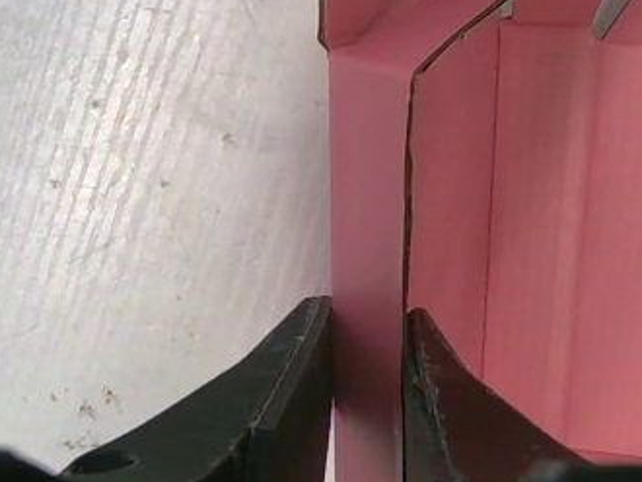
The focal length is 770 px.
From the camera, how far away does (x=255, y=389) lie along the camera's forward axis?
0.325ft

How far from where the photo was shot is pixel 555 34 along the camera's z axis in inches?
7.82

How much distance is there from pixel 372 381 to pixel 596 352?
9.6 centimetres

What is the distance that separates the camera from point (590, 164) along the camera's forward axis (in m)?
0.202

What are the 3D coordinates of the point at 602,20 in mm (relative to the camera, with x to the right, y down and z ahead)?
(77, -60, 202)

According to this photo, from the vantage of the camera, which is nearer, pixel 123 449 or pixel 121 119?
pixel 123 449

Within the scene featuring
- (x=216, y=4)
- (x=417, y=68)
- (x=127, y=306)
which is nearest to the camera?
(x=417, y=68)

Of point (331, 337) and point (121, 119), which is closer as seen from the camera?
point (331, 337)

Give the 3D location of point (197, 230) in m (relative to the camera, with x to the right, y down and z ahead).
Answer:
(-0.033, -0.003, 0.211)

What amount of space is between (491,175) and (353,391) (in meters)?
0.090

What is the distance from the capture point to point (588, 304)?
20.8 cm

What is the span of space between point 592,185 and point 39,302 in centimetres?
15.3

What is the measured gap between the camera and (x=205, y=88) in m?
0.200

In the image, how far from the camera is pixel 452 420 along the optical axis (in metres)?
0.087

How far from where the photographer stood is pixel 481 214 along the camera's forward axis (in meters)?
0.206

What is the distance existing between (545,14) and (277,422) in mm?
152

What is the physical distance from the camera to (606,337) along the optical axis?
0.683 ft

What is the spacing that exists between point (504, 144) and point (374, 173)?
85 mm

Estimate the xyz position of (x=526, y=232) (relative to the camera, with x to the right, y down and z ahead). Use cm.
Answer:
(5.8, -0.2, 21.0)

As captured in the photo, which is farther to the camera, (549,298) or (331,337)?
(549,298)

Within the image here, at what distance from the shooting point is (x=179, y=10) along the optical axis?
0.195 metres

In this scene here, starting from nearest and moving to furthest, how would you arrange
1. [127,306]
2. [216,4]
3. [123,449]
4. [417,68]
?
[123,449]
[417,68]
[216,4]
[127,306]

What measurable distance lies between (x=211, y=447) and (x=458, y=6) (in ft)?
0.359
